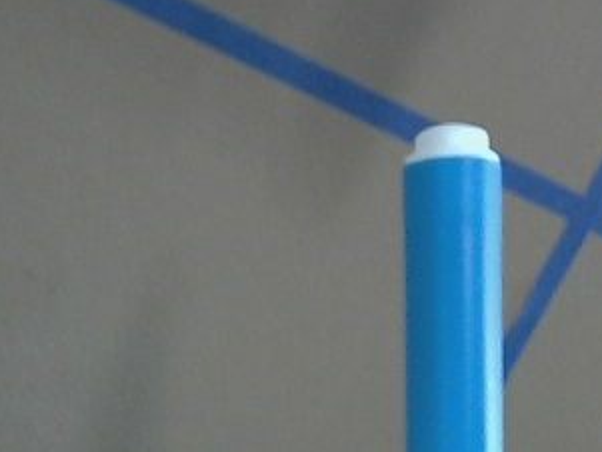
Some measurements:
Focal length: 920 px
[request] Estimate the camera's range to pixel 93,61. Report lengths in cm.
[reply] 27.3 cm
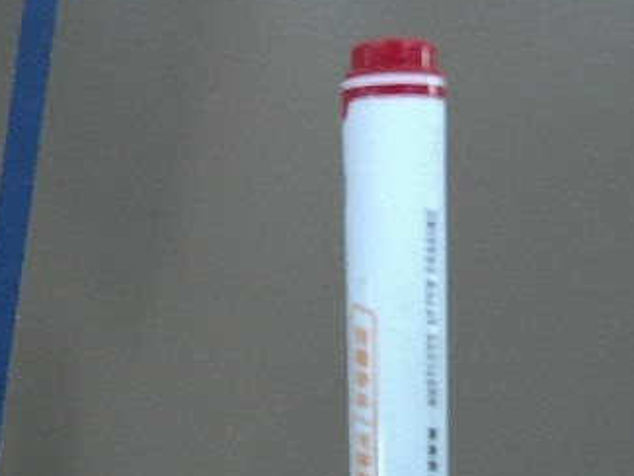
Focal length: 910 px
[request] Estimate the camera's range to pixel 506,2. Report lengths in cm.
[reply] 28.2 cm
